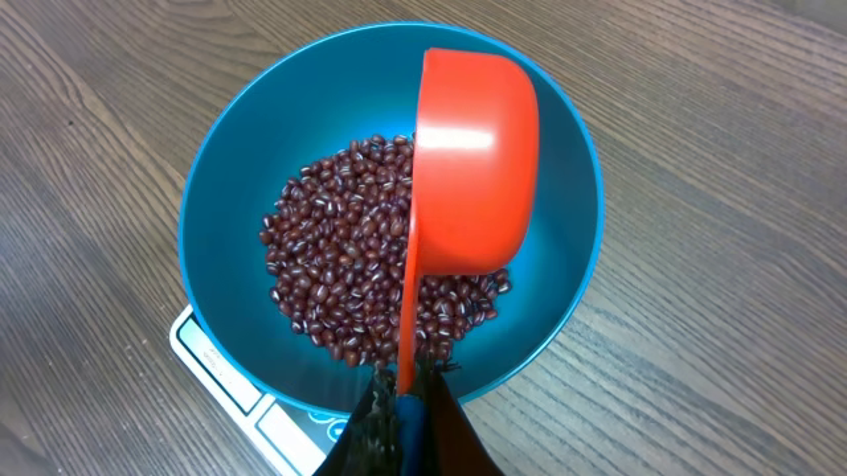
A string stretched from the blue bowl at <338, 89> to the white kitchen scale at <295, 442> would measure 18.3cm.
